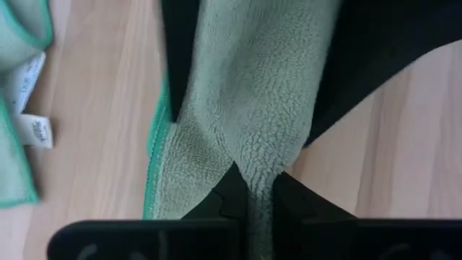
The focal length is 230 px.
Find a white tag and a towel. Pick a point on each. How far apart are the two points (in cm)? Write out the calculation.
White tag: at (32, 126), depth ≈ 17.3 cm
Towel: at (242, 125), depth ≈ 8.9 cm
Offset in the image plane ≈ 15.4 cm
Depth offset = 17.3 − 8.9 = 8.4 cm
Total distance = √(offset in the image plane² + depth offset²) = √(15.4² + 8.4²) = 17.5 cm
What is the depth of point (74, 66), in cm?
17.6
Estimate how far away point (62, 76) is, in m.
0.177
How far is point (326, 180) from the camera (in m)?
0.161
